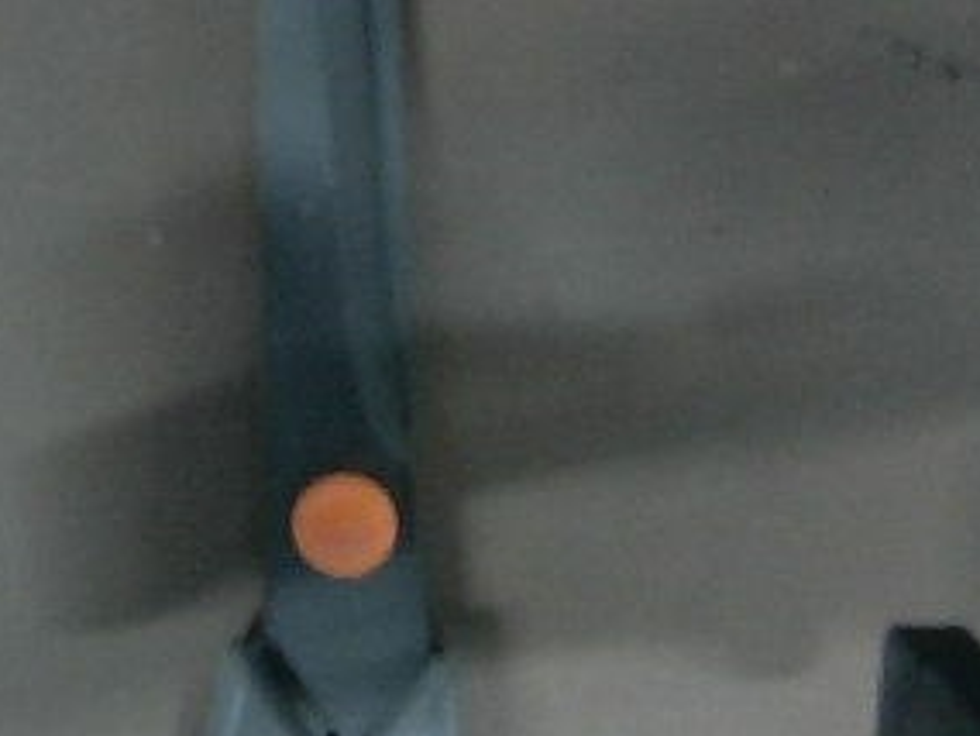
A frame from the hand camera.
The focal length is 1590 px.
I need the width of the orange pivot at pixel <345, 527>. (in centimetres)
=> 1.0
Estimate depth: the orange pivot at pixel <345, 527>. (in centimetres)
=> 15.1
